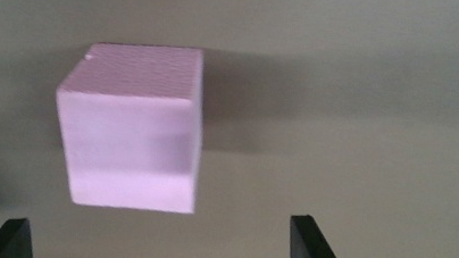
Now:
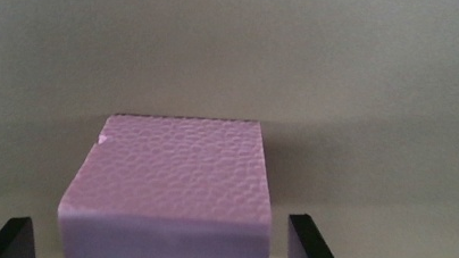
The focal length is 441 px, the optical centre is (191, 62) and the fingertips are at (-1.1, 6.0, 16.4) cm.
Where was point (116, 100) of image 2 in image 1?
[100, 32]
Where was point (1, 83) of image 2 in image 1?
[16, 20]
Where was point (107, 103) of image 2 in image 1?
[93, 35]
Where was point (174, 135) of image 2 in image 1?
[138, 55]
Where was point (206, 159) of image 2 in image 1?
[157, 68]
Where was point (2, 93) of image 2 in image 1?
[17, 27]
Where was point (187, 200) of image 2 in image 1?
[140, 88]
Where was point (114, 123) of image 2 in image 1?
[96, 48]
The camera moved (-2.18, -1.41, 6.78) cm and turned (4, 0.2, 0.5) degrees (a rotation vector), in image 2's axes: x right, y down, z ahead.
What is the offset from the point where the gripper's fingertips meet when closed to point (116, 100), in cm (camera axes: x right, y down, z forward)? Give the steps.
Same point in image 1: (100, 32)
Lens distortion: small
Without the rotation = (100, 32) rotated by (-4, -0.2, -0.5) degrees = (98, 64)
Disparity in y = 64 - 100 = -36 px
Pixels from centre = 64 - 62 = 2 px
Depth = (focal length * move down - pixels from centre * move ahead) / disparity = (441 * (-1.41) - 2 * 6.78) / (-36) = (-621.81 - 13.56) / (-36) = -635.37 / (-36) = 17.6 cm
Right of the camera = (x - centre x) * depth / focal length = (116 - 191) * 17.6 / 441 = -3.0 cm
Down from the camera = (y - centre y) * depth / focal length = (100 - 62) * 17.6 / 441 = 1.5 cm
From the fingertips = (right, down, depth) - fingertips = (-3.0, 1.5, 17.6) - (-1.1, 6.0, 16.4) = (-1.9, -4.5, 1.2) cm
Between the fingers? no
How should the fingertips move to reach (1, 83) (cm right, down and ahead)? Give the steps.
Same point in image 1: (16, 20)
Lens distortion: small
Without the rotation = (16, 20) rotated by (-4, -0.2, -0.5) degrees = (15, 52)
Disparity in y = 52 - 83 = -31 px
Pixels from centre = 52 - 62 = -10 px
Depth = (focal length * move down - pixels from centre * move ahead) / disparity = (441 * (-1.41) - (-10) * 6.78) / (-31) = (-621.81 - (-67.8)) / (-31) = -554.01 / (-31) = 17.9 cm
Right of the camera = (x - centre x) * depth / focal length = (1 - 191) * 17.9 / 441 = -7.7 cm
Down from the camera = (y - centre y) * depth / focal length = (83 - 62) * 17.9 / 441 = 0.9 cm
From the fingertips = (right, down, depth) - fingertips = (-7.7, 0.9, 17.9) - (-1.1, 6.0, 16.4) = (-6.6, -5.1, 1.5) cm
Between the fingers? no
